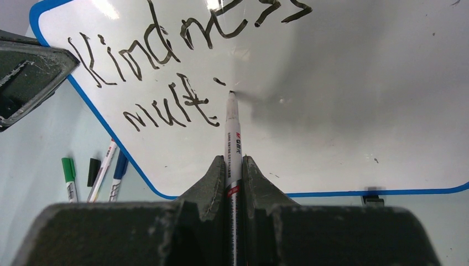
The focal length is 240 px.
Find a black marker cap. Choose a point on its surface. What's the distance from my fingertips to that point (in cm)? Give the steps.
Where the fingertips would meet: pixel (235, 161), depth: about 14.9 cm
Black marker cap: pixel (95, 163), depth: about 34.7 cm
Forward = object depth - fingertip depth = 34.7 - 14.9 = 19.8 cm
Right of the fingertips: about -20.7 cm
Down from the fingertips: about 2.5 cm
Total distance = sqrt(forward^2 + right^2 + down^2) = sqrt(19.8^2 + (-20.7)^2 + 2.5^2) = 28.8 cm
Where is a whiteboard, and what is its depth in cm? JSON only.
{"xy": [347, 77], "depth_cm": 14.7}
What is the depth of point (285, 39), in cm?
14.0
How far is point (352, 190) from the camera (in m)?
0.207
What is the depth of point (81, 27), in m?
0.160
